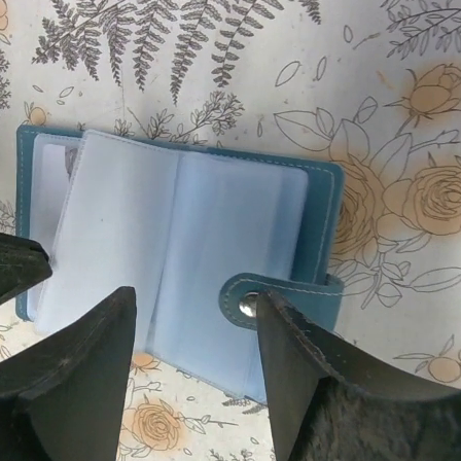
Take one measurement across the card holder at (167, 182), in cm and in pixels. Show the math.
True span ~ 9.4 cm
Edges: (160, 356), (188, 147)
Apparent span = sqrt((188 - 160)**2 + (356 - 147)**2) = 211 px
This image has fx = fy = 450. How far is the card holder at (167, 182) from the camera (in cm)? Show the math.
Distance = focal length * true span / apparent span = 450 * 9.4 / 211 = 20.0 cm
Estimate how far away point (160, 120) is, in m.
0.203
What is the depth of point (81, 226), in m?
0.202
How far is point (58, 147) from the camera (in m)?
0.211
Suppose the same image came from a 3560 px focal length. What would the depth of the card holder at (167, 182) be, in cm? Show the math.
Distance = focal length * true span / apparent span = 3560 * 9.4 / 211 = 158.6 cm
